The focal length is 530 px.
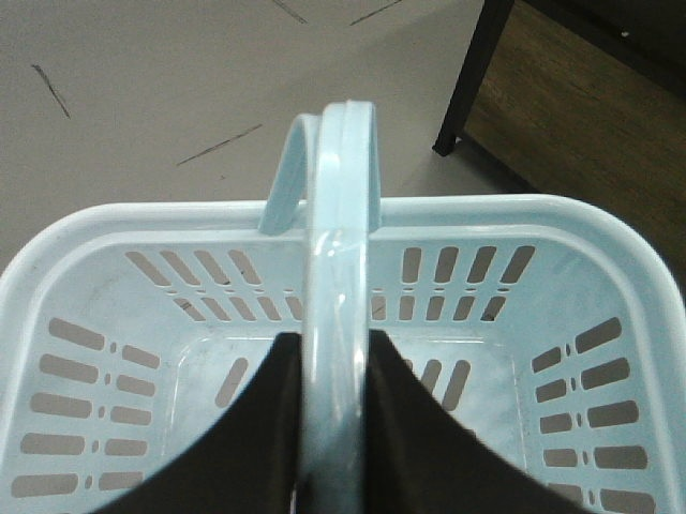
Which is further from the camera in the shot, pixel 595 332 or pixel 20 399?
pixel 595 332

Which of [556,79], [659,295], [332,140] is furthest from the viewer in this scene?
[556,79]

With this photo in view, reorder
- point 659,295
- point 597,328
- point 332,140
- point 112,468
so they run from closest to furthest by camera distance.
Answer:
point 332,140, point 659,295, point 597,328, point 112,468

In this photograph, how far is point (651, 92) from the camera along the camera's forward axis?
1027mm

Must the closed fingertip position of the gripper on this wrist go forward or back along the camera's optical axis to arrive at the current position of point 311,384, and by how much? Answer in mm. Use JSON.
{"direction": "back", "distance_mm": 18}

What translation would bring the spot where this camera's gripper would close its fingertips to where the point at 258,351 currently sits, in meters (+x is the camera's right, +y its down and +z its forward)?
(-0.048, 0.050, 0.240)

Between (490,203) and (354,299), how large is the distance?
0.453 feet

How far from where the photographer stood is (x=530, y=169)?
1.349m

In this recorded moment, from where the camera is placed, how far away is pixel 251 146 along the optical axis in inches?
60.53

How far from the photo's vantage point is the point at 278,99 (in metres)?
1.660

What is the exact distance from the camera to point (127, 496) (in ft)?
0.197

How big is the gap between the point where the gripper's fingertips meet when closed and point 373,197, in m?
0.054

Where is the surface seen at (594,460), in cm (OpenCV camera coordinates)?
(12.1, 10.4, 24.5)

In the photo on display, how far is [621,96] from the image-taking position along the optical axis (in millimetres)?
1075

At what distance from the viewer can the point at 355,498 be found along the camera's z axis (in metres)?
0.098

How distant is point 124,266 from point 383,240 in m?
0.133

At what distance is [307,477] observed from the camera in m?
0.099

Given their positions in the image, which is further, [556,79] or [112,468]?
[556,79]

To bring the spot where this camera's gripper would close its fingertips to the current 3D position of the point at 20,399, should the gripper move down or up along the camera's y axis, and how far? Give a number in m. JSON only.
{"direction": "down", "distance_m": 0.040}

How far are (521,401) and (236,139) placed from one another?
4.400 ft

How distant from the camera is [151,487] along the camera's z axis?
64mm

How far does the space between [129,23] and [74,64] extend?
0.261m

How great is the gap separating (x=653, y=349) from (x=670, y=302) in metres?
0.020

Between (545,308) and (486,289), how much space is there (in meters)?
0.032

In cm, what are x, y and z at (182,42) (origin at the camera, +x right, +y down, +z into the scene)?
(-48.9, -64.1, 178.4)

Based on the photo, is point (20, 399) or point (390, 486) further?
point (20, 399)

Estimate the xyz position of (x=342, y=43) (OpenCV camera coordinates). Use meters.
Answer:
(0.045, -0.659, 1.838)
